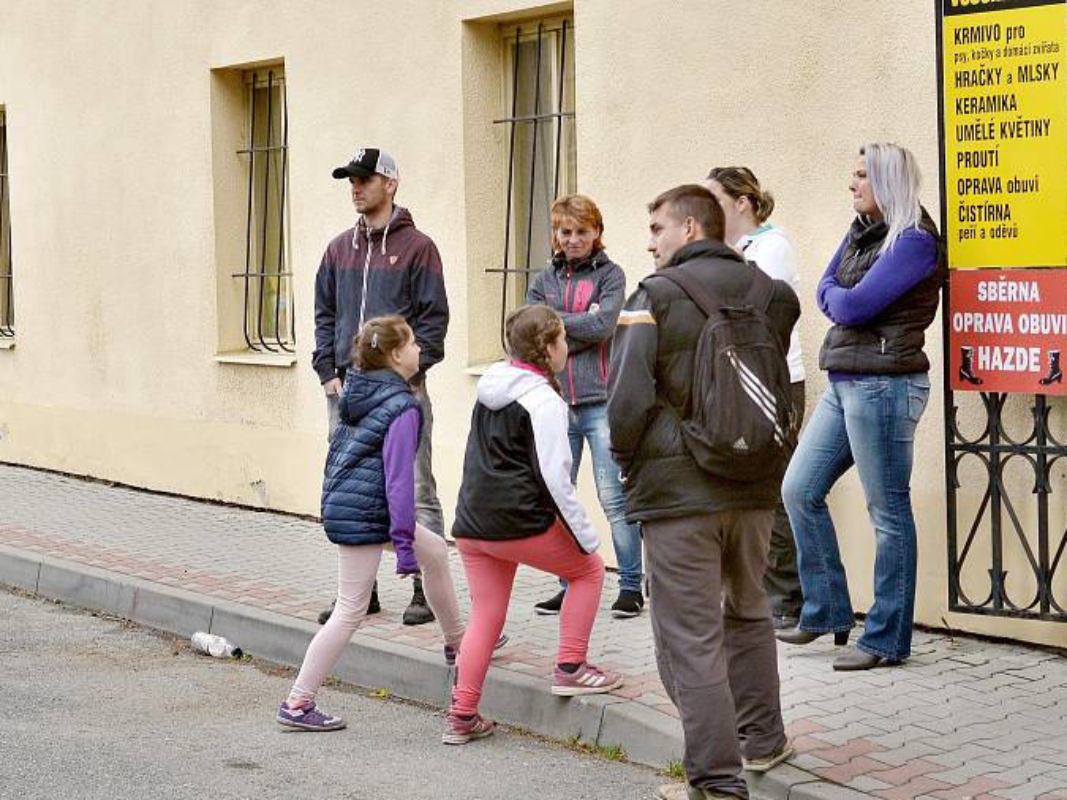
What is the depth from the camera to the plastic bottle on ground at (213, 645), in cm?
847.7
